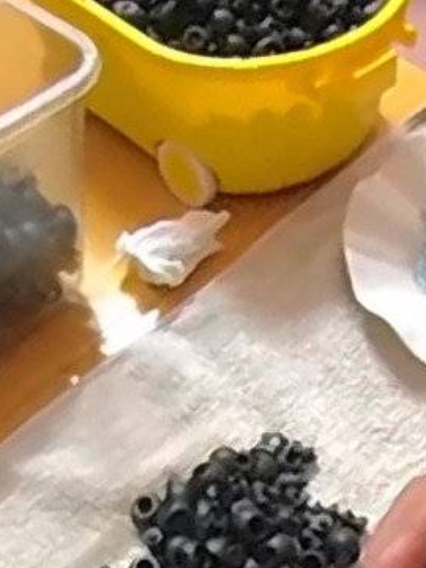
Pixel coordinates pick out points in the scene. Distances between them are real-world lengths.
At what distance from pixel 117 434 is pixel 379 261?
159mm

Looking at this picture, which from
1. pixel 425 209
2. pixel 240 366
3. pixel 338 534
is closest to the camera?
pixel 338 534

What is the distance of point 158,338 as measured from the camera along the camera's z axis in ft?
1.71

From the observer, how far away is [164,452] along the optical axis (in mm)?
473

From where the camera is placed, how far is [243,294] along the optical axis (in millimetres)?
534

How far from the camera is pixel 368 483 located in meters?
0.46

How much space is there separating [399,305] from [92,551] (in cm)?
18.9

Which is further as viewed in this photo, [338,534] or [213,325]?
[213,325]

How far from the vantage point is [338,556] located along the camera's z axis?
1.388 feet

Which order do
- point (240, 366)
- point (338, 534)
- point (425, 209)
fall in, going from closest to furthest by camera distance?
point (338, 534), point (240, 366), point (425, 209)

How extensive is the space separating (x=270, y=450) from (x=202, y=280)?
4.93 inches

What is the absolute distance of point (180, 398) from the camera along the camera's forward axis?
49.4 cm

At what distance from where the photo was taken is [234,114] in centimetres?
53.1

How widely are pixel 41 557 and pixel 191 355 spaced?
122 mm

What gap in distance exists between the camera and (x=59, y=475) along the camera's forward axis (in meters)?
0.47

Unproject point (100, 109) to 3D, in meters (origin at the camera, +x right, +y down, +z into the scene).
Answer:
(-0.064, -0.100, 0.614)

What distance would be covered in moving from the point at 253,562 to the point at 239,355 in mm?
118

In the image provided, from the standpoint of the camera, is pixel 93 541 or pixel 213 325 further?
pixel 213 325

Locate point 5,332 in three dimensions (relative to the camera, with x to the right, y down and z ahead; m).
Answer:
(-0.102, 0.024, 0.521)

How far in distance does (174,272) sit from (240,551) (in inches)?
6.37

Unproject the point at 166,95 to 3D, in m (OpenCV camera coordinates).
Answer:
(-0.023, -0.095, 0.537)

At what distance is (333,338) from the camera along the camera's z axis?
20.15 inches
